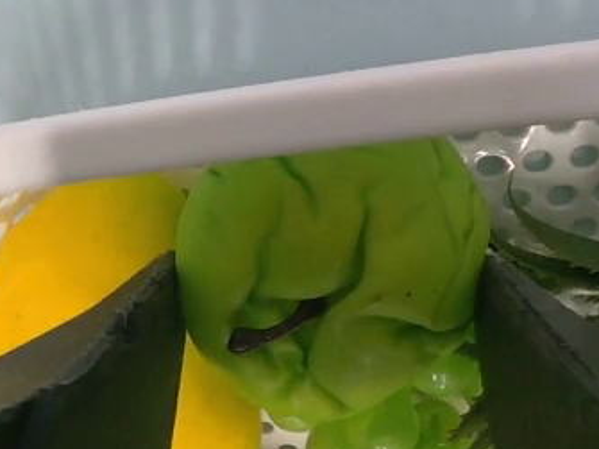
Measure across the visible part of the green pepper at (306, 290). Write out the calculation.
Physical size ≈ 5.7 cm
Edges: (183, 306), (479, 269)
Apparent size = √((479 - 183)² + (306 - 269)²) = 298 px
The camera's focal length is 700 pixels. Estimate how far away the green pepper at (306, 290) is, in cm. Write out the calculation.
Distance = focal length · physical size / apparent size = 700 · 5.7 / 298 = 13.4 cm
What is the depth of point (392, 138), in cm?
9.3
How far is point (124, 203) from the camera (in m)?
0.16
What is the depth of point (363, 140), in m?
0.09
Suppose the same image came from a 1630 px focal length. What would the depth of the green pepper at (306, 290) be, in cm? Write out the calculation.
Distance = focal length · physical size / apparent size = 1630 · 5.7 / 298 = 31.2 cm
